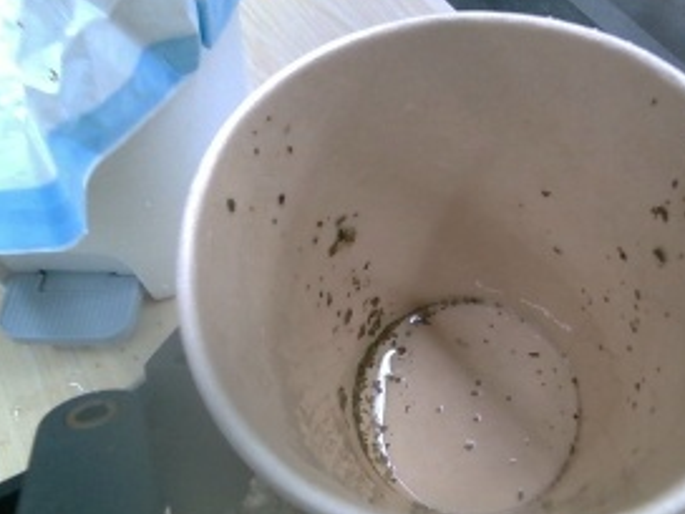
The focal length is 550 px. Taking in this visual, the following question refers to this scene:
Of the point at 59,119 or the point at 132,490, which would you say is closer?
the point at 132,490

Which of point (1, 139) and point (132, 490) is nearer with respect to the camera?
point (132, 490)

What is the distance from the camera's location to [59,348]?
332 millimetres

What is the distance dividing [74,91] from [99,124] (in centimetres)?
1.3

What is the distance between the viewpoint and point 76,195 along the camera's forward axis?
16.4cm

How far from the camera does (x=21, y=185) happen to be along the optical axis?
0.15m

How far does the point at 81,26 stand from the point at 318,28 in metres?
0.34

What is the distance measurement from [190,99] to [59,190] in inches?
3.57

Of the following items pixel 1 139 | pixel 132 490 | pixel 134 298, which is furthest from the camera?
pixel 134 298

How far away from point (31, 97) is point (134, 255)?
0.16 metres

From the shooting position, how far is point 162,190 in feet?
0.85

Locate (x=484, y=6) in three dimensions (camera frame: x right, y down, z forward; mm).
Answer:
(406, -714, 1524)

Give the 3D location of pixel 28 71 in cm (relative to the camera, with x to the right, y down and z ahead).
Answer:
(-7.6, -4.6, 14.4)

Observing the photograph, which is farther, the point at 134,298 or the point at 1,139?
the point at 134,298

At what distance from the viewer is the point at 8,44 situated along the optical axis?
0.14 metres

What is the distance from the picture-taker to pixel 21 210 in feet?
0.52

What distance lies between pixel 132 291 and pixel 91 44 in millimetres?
181

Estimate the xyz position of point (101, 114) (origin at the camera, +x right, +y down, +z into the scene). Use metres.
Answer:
(-0.070, -0.042, 0.170)

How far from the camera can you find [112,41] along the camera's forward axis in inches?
6.69

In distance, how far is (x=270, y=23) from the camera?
0.47m

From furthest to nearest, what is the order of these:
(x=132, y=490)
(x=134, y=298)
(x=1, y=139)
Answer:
1. (x=134, y=298)
2. (x=1, y=139)
3. (x=132, y=490)

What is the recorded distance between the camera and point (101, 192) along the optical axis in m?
0.24

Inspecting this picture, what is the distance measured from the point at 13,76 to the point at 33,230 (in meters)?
0.04
